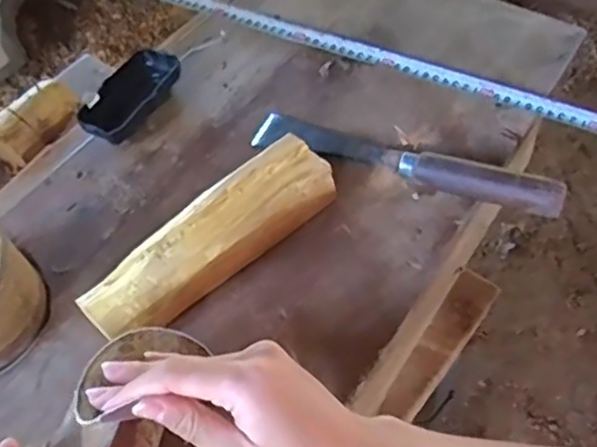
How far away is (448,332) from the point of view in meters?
0.555

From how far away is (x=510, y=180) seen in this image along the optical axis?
48.6cm

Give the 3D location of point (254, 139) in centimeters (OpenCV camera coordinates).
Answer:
(-4.0, -7.5, 57.6)

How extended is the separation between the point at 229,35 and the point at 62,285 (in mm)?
321

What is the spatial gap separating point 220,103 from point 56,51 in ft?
4.788

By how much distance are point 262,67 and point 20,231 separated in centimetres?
26.8

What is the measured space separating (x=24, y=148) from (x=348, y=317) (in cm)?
43.4

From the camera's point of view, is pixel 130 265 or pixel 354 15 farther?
pixel 354 15

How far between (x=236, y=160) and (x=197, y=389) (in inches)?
10.62

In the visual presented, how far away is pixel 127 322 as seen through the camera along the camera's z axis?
1.457 feet

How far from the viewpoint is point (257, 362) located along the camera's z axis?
0.339 m

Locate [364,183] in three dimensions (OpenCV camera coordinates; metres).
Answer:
(0.055, -0.033, 0.533)

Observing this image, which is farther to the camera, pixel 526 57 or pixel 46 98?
pixel 46 98

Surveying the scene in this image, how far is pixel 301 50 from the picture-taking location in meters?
0.642

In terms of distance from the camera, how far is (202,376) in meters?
0.333

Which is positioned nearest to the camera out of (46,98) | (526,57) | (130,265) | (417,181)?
(130,265)

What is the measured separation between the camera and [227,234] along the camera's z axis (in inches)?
18.36

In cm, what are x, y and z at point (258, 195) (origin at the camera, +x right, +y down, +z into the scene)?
(-3.0, -2.1, 48.4)

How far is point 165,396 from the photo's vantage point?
0.339 metres

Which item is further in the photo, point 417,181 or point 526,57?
point 526,57

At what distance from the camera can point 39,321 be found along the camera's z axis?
481 mm

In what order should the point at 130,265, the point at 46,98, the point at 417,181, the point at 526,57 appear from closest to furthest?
the point at 130,265
the point at 417,181
the point at 526,57
the point at 46,98

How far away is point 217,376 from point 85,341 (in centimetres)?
18.2
